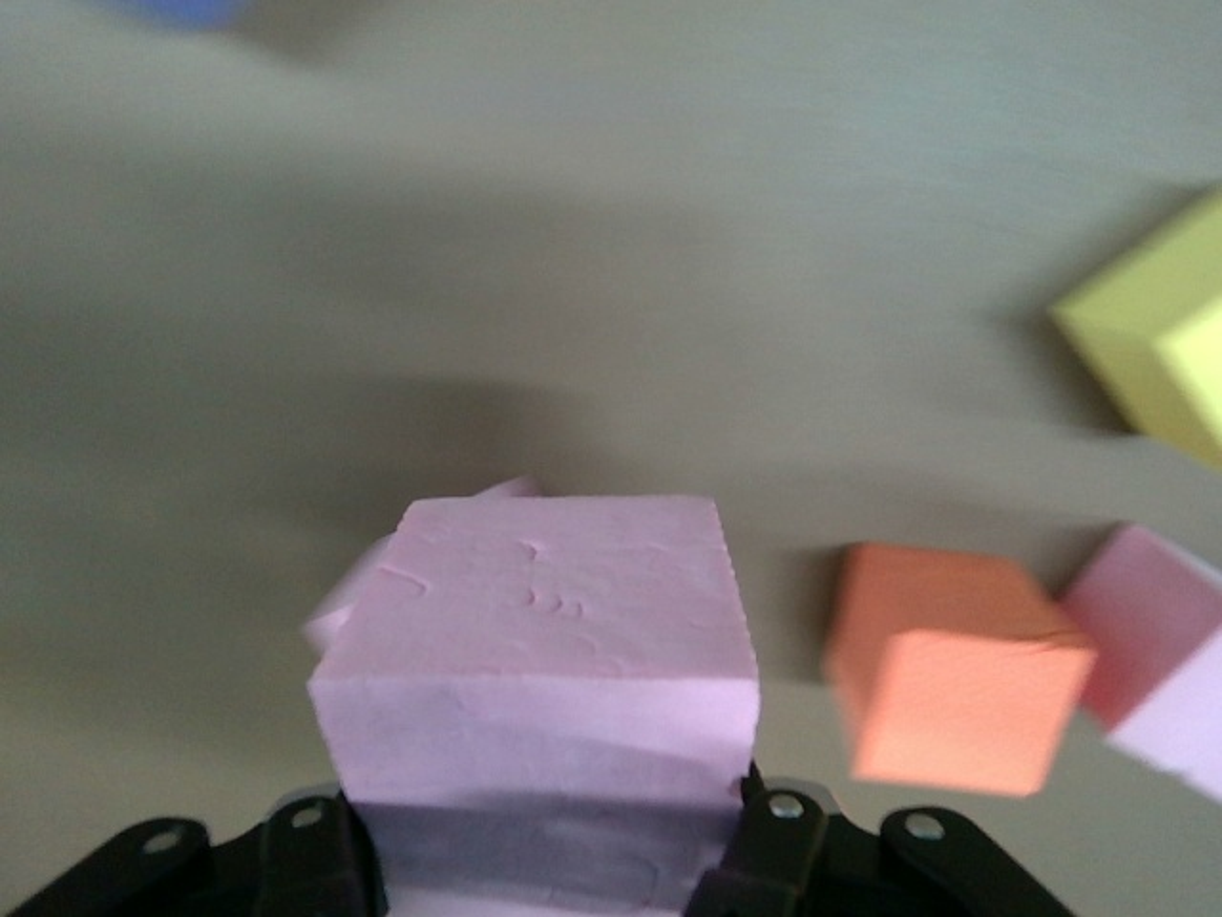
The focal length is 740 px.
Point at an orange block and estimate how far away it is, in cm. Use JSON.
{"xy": [957, 663], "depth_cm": 23.1}
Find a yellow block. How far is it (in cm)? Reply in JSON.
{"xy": [1142, 323], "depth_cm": 20.6}
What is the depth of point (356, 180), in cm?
24.9
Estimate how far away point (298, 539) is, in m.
0.302
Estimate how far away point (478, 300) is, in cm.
26.1
